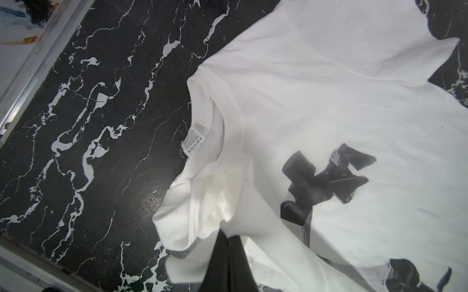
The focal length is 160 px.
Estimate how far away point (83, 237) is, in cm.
21.1
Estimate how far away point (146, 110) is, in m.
0.215
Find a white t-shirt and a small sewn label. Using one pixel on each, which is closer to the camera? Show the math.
White t-shirt: at (317, 81), depth ≈ 22.7 cm
Small sewn label: at (194, 140), depth ≈ 20.0 cm
Depths: 20.0 < 22.7
Closer: small sewn label
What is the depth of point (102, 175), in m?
0.212
